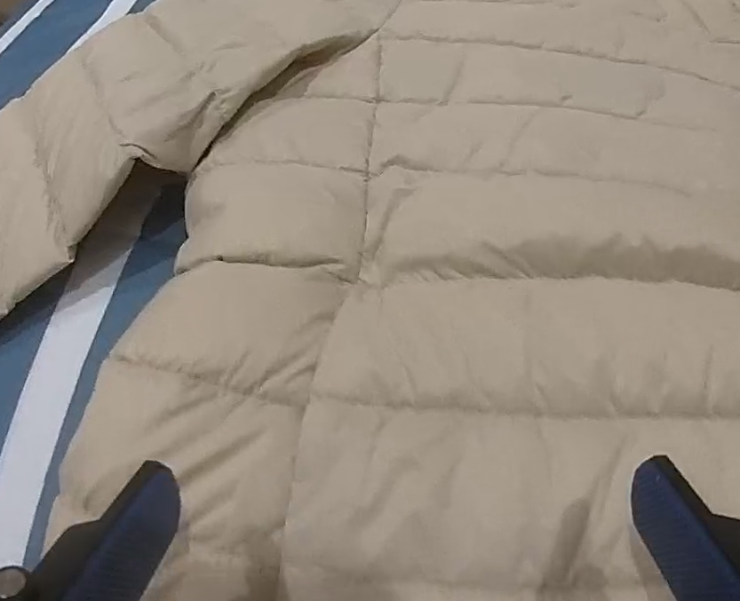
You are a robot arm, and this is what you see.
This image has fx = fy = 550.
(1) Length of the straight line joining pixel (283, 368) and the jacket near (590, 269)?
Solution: 10.5 cm
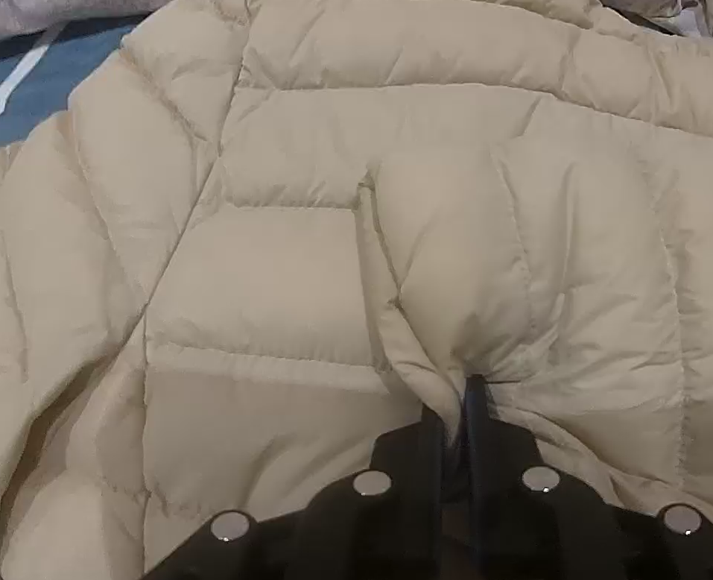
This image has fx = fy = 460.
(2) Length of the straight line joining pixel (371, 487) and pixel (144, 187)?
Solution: 11.8 cm
